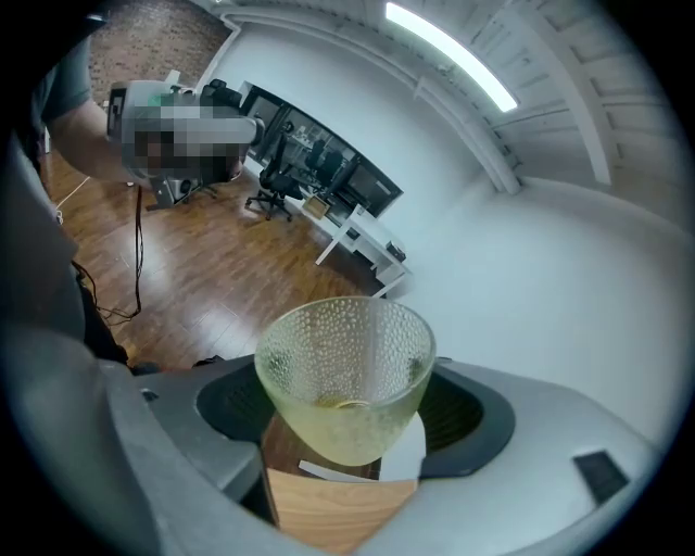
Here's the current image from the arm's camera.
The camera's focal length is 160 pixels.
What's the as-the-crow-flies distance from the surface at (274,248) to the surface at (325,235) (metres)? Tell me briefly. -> About 1.02 m.
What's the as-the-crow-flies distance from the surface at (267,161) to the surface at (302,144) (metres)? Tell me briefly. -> About 0.75 m.
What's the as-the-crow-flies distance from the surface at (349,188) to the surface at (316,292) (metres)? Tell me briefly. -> About 1.84 m.
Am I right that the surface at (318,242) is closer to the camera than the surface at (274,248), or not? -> Nope.
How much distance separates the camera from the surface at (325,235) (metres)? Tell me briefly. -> The depth is 2.51 m.
